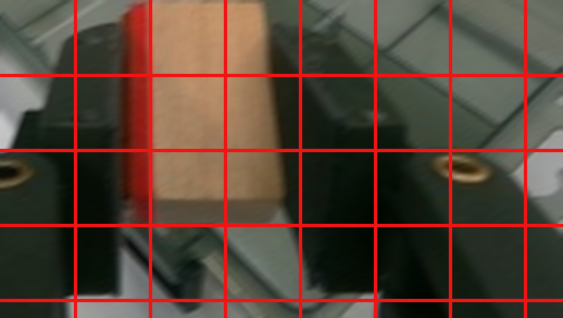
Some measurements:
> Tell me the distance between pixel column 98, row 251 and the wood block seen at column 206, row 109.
About 0.030m.
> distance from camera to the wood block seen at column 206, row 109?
About 0.096m.
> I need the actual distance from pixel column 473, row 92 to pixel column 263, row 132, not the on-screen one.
About 0.125m.
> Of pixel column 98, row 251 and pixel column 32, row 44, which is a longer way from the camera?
Pixel column 32, row 44.
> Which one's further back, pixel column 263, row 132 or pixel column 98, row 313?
Pixel column 98, row 313.
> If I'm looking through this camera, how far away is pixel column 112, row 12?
About 0.167m.
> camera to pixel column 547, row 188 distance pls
About 0.191m.
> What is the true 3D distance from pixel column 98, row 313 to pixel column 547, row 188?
About 0.128m.
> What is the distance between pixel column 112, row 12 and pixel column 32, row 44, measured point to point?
About 0.026m.
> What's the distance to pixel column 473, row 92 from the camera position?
About 0.205m.
